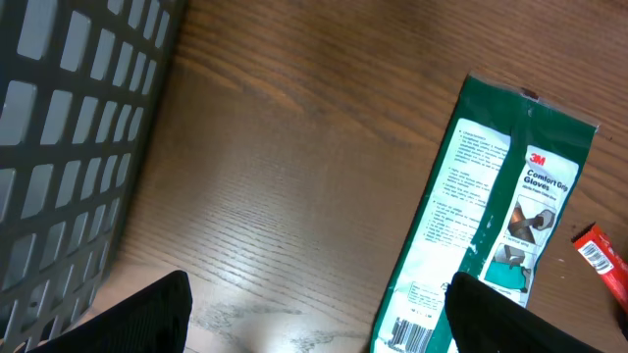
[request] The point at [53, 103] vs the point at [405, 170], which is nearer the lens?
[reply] point at [53, 103]
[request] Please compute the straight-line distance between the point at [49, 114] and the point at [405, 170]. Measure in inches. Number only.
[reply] 10.2
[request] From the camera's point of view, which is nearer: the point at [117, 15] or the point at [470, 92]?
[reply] point at [117, 15]
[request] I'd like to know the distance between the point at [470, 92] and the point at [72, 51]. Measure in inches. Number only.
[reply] 11.6
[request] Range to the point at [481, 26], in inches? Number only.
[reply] 11.5
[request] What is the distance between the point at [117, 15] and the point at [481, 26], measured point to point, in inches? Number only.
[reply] 11.4
